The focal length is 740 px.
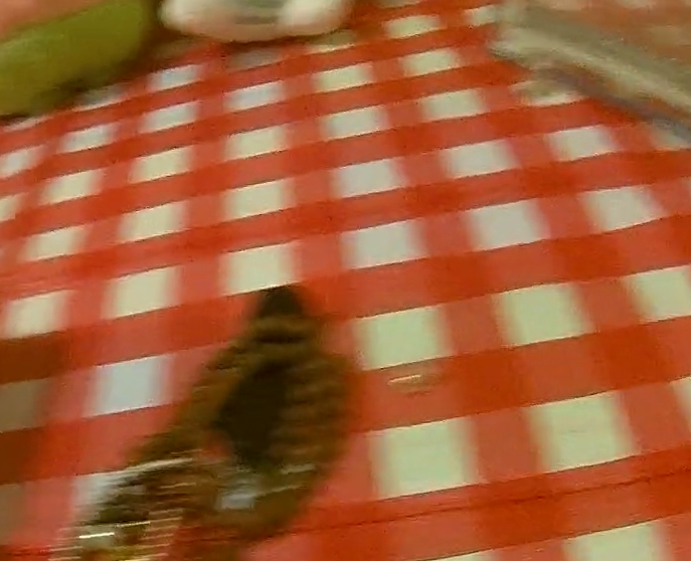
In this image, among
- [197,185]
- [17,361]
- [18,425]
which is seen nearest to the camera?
[18,425]

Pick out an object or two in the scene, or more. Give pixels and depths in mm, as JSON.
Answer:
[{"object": "checked tablecloth", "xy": [596, 340], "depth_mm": 270}]

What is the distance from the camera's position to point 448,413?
257 millimetres

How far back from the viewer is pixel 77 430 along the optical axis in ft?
0.911

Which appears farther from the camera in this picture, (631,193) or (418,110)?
(418,110)

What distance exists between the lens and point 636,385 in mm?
251

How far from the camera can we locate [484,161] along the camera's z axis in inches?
14.39

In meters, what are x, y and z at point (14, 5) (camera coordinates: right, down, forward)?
(-0.206, -0.187, 0.435)

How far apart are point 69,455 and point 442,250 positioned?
0.571 feet

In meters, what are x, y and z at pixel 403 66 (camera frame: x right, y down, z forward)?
(0.038, -0.132, 0.452)

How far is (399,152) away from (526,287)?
0.385ft

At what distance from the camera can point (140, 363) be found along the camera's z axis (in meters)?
0.301

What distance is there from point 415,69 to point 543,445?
27.5cm

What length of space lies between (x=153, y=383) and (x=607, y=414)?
173mm

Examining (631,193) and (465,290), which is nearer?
(465,290)

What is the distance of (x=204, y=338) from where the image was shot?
0.305 metres

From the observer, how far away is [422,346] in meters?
0.281

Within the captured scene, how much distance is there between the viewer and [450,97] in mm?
417
